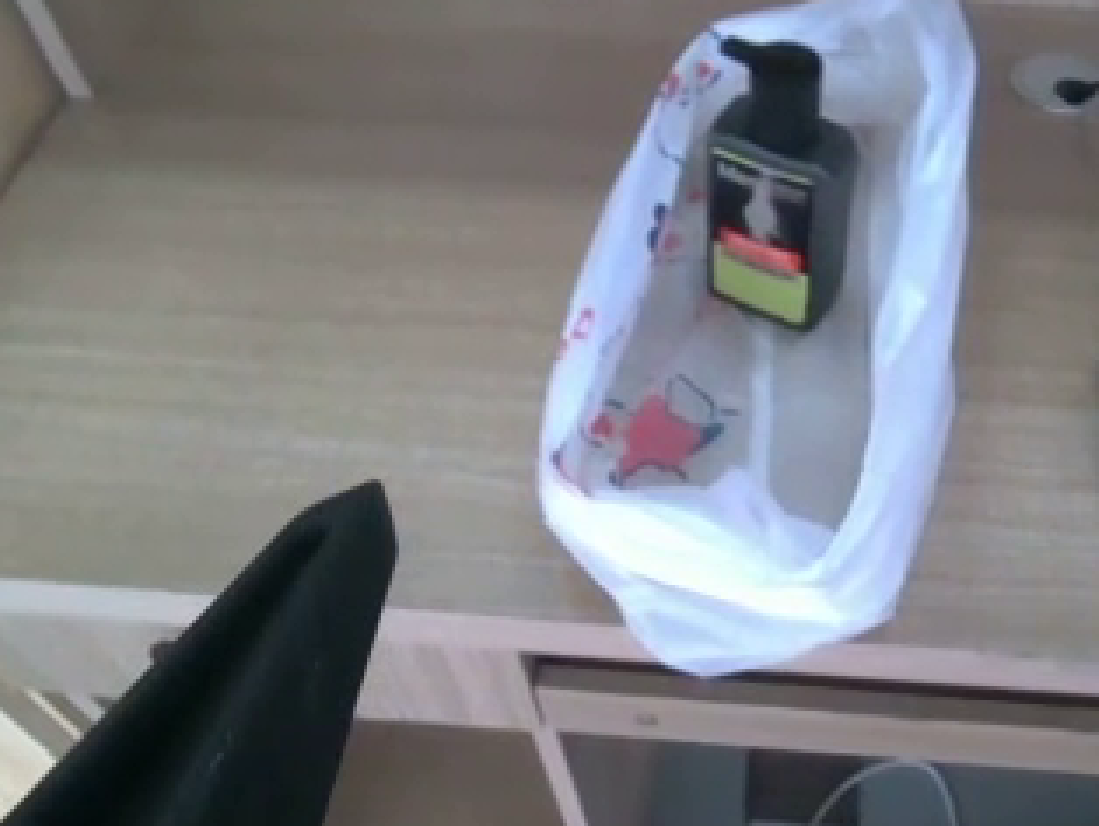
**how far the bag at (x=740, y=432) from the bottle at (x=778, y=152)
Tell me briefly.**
12.2 centimeters

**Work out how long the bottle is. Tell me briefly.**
Looks like 12.9 centimeters.

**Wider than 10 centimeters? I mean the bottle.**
No

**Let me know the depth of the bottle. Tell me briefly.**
Somewhere near 49.9 centimeters.

